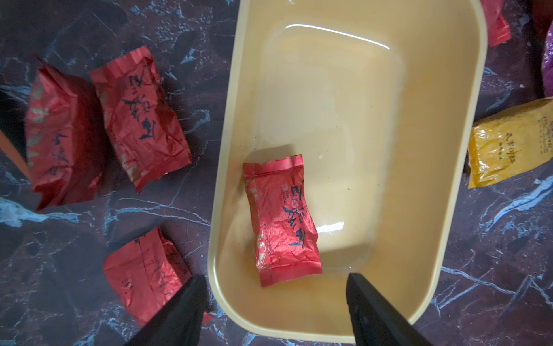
The lateral shift required before the jaws line up with the red tea bag at column 287, row 251 is 0.9 centimeters to the right.
Along the gripper's pointing direction, the red tea bag at column 287, row 251 lies ahead of the fingertips by 5.1 centimeters.
